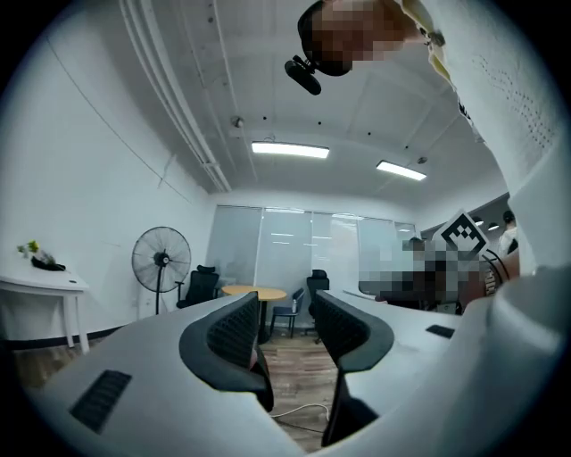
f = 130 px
Euclidean distance point (205, 163) to point (355, 286) (m) = 4.34
Euclidean distance point (275, 133) to point (341, 256) (m) = 3.40
Euclidean distance point (375, 137) to point (274, 226) (m) = 3.26
nearer the camera, point (205, 163) or point (202, 227) = point (205, 163)
point (341, 256) depth estimate (m) = 3.04
point (355, 286) distance from viewpoint (m) = 2.79
point (375, 137) camera range (m) = 2.49
